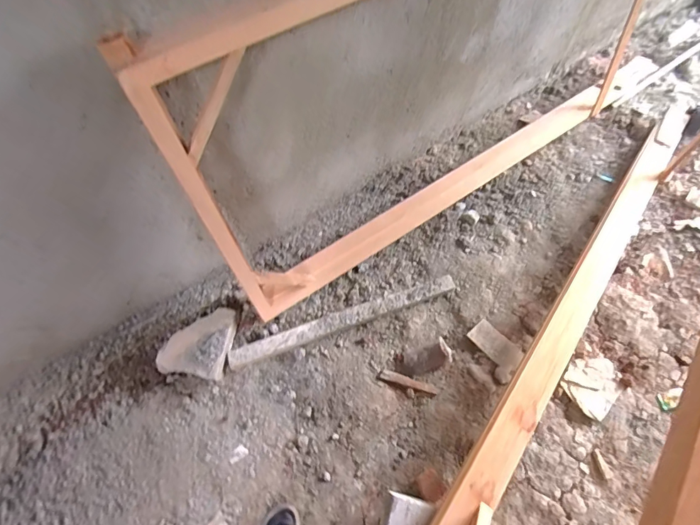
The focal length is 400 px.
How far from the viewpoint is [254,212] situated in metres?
1.334

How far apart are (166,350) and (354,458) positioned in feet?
2.229

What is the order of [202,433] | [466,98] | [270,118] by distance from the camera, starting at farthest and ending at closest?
[466,98], [202,433], [270,118]

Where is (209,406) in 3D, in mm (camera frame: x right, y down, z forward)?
(-444, 457, 1271)

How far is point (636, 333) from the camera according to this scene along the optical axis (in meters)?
1.397

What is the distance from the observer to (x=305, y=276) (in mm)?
1378

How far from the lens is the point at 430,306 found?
145.6 cm

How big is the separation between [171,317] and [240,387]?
0.349 m

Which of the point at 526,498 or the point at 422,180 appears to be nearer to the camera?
the point at 526,498

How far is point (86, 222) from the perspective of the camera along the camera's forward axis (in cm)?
106.0

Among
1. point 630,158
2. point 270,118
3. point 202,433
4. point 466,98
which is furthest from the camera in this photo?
point 630,158

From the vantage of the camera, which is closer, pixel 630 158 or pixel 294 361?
pixel 294 361

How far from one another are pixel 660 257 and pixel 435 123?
1001 mm

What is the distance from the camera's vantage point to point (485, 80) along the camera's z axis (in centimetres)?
159.6

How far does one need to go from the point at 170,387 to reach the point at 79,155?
74.5 cm

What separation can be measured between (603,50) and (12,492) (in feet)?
9.637

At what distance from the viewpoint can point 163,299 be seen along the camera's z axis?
52.88 inches

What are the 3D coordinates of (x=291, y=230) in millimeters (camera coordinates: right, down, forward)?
(-219, -118, 1499)

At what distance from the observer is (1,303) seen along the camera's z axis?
1.081 metres

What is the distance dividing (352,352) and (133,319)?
72.8 centimetres

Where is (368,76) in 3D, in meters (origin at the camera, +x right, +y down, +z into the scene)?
(0.057, -0.563, 1.218)

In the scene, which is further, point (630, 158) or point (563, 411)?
point (630, 158)

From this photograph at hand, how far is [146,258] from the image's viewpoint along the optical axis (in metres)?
1.238
